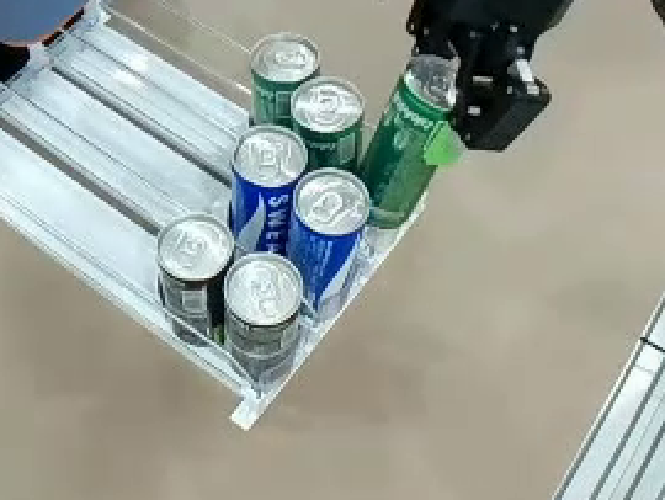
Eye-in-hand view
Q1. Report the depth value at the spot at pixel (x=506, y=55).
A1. 509 mm

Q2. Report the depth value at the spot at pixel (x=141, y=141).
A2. 759 mm

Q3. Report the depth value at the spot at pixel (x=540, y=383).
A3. 697 mm

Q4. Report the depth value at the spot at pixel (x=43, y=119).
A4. 761 mm

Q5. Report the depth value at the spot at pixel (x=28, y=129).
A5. 754 mm

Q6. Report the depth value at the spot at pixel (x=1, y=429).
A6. 628 mm

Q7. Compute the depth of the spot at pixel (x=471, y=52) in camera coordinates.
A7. 519 mm

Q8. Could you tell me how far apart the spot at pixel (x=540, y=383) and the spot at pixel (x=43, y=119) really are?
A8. 486 mm

